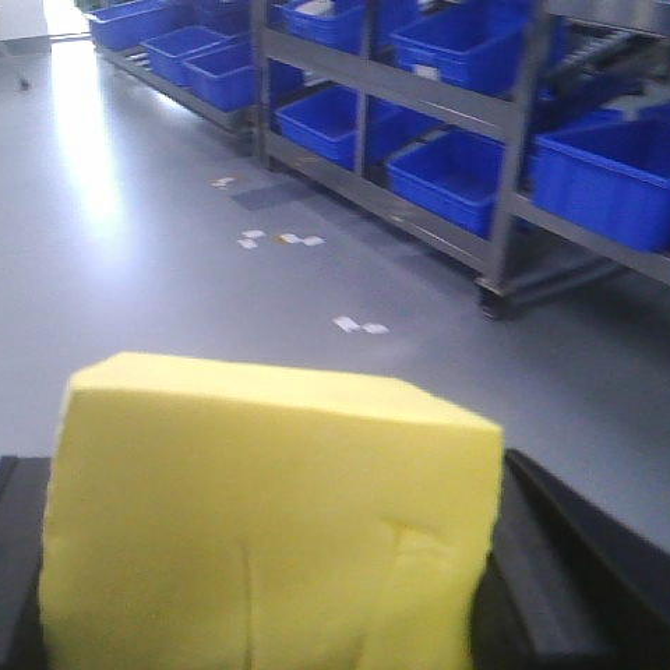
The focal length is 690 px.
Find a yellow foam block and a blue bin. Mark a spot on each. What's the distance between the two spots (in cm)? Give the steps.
Yellow foam block: at (257, 517), depth: about 8.9 cm
Blue bin: at (624, 180), depth: about 149.2 cm
Difference across the image: about 84.5 cm
Depth difference = 149.2 - 8.9 = 140.3 cm
Total distance = sqrt(difference across the image^2 + depth difference^2) = sqrt(84.5^2 + 140.3^2) = 163.8 cm
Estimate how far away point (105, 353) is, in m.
1.900
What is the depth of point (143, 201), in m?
2.790
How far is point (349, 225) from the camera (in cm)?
255.9
